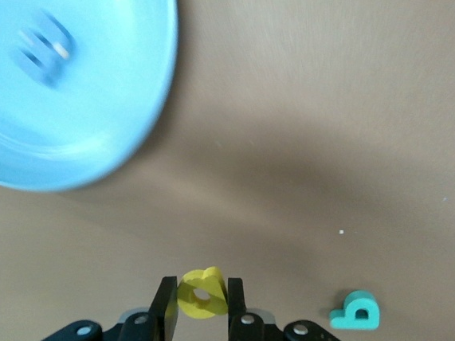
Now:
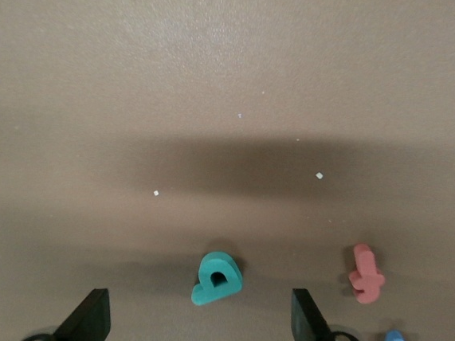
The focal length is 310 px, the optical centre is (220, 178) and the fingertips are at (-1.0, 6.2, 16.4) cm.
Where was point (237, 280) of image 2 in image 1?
[376, 321]
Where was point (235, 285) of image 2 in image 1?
[373, 324]
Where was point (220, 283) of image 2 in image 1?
[361, 318]
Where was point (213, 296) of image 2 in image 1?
[349, 325]
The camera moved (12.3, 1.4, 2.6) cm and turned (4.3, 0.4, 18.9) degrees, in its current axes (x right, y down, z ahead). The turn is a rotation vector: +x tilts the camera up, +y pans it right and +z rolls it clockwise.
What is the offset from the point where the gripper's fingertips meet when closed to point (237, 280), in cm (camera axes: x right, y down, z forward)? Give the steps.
Match in image 1: (376, 321)
Lens distortion: small
Corrected for the turn = (376, 321) rotated by (-4.3, -0.4, -18.9) degrees = (421, 289)
Parallax in x = 421 - 237 = 184 px
Pixels from centre = 421 - 220 = 201 px
Depth = (focal length * move right - pixels from centre * move ahead) / parallax = (310 * 12.3 - 201 * 2.6) / 184 = (3813 - 522.6) / 184 = 3290.4 / 184 = 17.9 cm
Right of the camera = (x - centre x) * depth / focal length = (237 - 220) * 17.9 / 310 = 1.0 cm
Down from the camera = (y - centre y) * depth / focal length = (280 - 178) * 17.9 / 310 = 5.9 cm
From the fingertips = (right, down, depth) - fingertips = (1.0, 5.9, 17.9) - (-1.0, 6.2, 16.4) = (2.0, -0.3, 1.5) cm
Between the fingers? maybe
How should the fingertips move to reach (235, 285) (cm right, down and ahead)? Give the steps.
Match in image 1: (373, 324)
Lens distortion: small
Corrected for the turn = (373, 324) rotated by (-4.3, -0.4, -18.9) degrees = (419, 293)
Parallax in x = 419 - 235 = 184 px
Pixels from centre = 419 - 220 = 199 px
Depth = (focal length * move right - pixels from centre * move ahead) / parallax = (310 * 12.3 - 199 * 2.6) / 184 = (3813 - 517.4) / 184 = 3295.6 / 184 = 17.9 cm
Right of the camera = (x - centre x) * depth / focal length = (235 - 220) * 17.9 / 310 = 0.9 cm
Down from the camera = (y - centre y) * depth / focal length = (285 - 178) * 17.9 / 310 = 6.2 cm
From the fingertips = (right, down, depth) - fingertips = (0.9, 6.2, 17.9) - (-1.0, 6.2, 16.4) = (1.9, 0.0, 1.5) cm
Between the fingers? maybe
